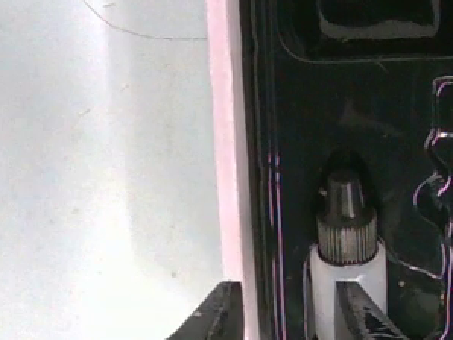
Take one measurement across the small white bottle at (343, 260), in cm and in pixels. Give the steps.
Physical span ~ 2.0 cm
Endpoints: (311, 262), (386, 258)
Apparent span = sqrt((386 - 311)**2 + (262 - 258)**2) = 75 px
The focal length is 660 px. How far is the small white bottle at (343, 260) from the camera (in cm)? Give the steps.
Depth = focal length * physical span / apparent span = 660 * 2.0 / 75 = 17.6 cm
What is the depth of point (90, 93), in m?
0.234
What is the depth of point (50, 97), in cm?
23.7
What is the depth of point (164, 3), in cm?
22.4
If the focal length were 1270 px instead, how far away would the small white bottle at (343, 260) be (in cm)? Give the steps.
Depth = focal length * physical span / apparent span = 1270 * 2.0 / 75 = 33.9 cm
